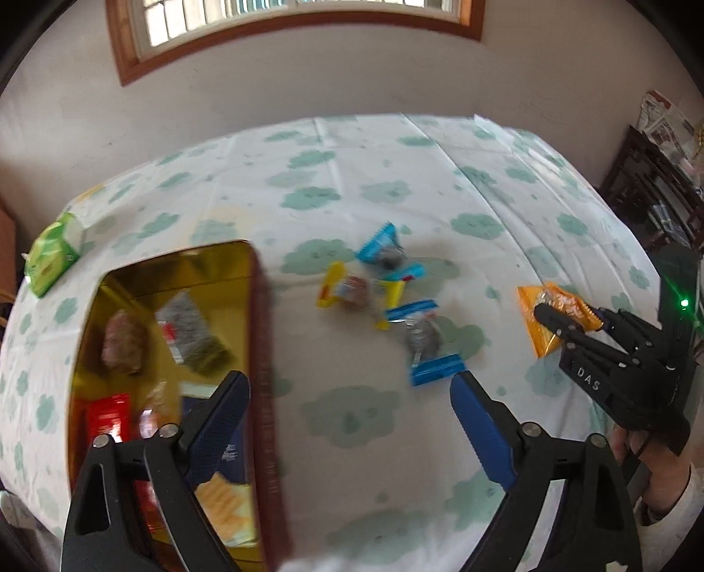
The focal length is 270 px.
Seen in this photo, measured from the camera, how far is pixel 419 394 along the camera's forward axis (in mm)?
180

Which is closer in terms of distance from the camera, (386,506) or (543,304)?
(386,506)

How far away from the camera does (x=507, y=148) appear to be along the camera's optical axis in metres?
0.403

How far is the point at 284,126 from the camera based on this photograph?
435mm

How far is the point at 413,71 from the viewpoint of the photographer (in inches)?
31.95

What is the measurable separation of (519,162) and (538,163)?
0.195 ft

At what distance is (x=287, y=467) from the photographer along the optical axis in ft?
0.503

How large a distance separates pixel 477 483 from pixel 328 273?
19.9 centimetres

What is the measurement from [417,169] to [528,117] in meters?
1.322

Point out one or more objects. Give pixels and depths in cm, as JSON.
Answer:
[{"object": "toffee tin", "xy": [260, 352], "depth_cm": 16.3}, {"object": "blue-wrapped candy", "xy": [425, 341], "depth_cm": 19.2}]

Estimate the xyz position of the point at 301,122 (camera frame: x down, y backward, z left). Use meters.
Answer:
(-0.340, -0.438, 0.095)

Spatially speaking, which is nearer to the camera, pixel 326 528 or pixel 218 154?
pixel 326 528

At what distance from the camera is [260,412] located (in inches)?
5.54

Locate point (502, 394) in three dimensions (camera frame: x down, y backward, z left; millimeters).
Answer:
(73, -176, -117)

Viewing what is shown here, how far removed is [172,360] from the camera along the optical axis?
192 mm

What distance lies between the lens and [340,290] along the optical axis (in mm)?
201

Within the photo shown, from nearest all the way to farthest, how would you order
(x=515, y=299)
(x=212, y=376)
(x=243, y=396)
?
1. (x=243, y=396)
2. (x=212, y=376)
3. (x=515, y=299)

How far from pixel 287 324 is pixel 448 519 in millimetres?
192
